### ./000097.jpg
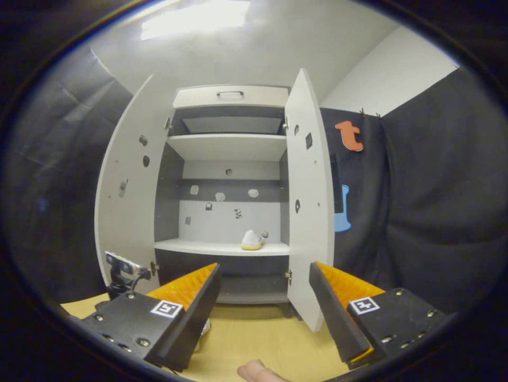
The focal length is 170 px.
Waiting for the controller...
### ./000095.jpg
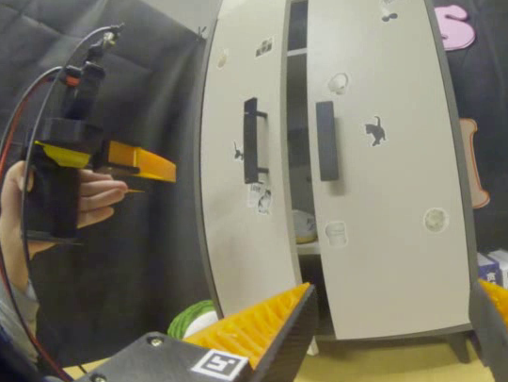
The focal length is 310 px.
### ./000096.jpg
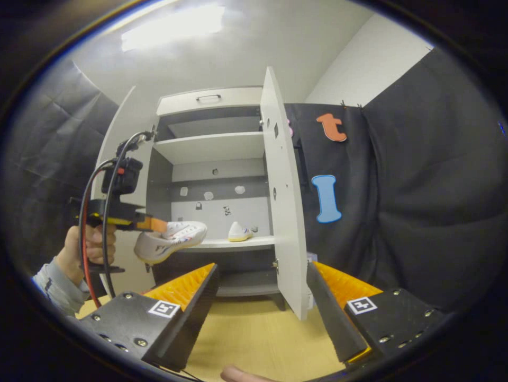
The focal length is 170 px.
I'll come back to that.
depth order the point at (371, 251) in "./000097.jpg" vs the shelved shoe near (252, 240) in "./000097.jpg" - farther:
the point at (371, 251) in "./000097.jpg"
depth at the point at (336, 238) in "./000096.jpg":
0.892 metres
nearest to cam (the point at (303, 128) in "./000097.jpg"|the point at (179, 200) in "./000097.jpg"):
the point at (303, 128) in "./000097.jpg"
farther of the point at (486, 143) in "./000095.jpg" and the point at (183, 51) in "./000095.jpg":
the point at (183, 51) in "./000095.jpg"
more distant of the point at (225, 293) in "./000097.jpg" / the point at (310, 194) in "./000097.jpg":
the point at (225, 293) in "./000097.jpg"
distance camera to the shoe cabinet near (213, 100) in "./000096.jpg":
0.656 metres
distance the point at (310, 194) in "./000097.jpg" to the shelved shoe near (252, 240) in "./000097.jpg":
0.271 metres
